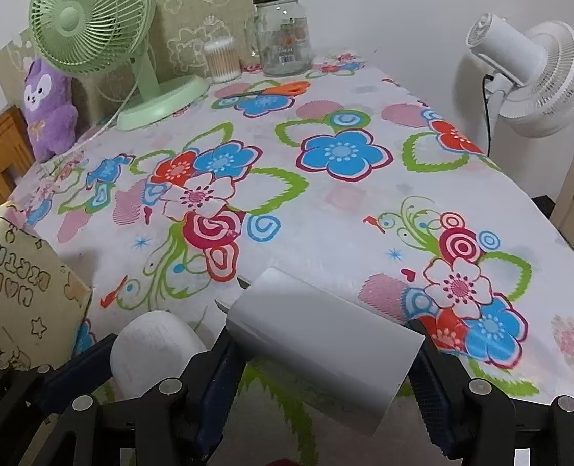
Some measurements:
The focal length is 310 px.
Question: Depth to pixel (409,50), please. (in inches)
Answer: 22.3 inches.

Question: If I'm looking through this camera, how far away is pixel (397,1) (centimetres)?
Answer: 48.5 centimetres.

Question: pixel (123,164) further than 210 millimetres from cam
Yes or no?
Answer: Yes.

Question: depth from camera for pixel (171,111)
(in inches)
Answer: 17.2 inches.

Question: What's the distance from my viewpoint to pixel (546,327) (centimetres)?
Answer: 12.1 centimetres.

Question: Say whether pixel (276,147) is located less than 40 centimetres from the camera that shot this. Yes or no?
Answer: Yes.

